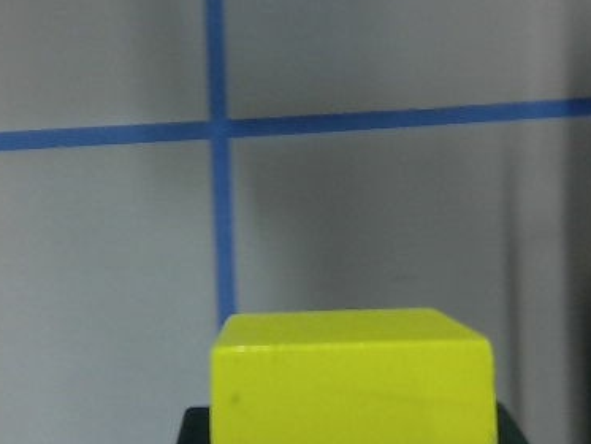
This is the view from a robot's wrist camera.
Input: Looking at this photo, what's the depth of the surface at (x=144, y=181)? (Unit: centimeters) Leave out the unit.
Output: 38.8
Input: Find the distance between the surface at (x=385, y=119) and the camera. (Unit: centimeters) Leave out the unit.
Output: 39.6
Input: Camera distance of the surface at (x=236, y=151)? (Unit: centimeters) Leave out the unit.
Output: 39.0
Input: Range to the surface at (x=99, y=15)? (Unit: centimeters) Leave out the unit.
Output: 38.0
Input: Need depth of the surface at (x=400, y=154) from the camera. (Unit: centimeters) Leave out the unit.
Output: 39.7
